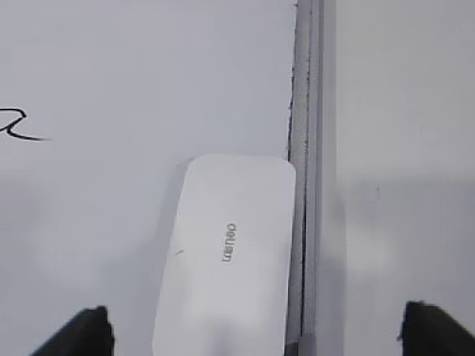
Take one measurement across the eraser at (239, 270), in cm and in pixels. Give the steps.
Real span ≈ 6.1 cm
Edges: (166, 264), (288, 275)
Span in the image = √((288 − 166)² + (275 − 264)²) = 122 px
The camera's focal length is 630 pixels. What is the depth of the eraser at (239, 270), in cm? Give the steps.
Distance from the camera = focal length × real span ÷ span in the image = 630 × 6.1 ÷ 122 = 31.5 cm
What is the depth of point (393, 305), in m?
0.342
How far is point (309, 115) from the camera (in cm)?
41.6
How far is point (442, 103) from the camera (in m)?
0.427
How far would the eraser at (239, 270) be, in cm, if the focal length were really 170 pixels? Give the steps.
Distance from the camera = focal length × real span ÷ span in the image = 170 × 6.1 ÷ 122 = 8.5 cm
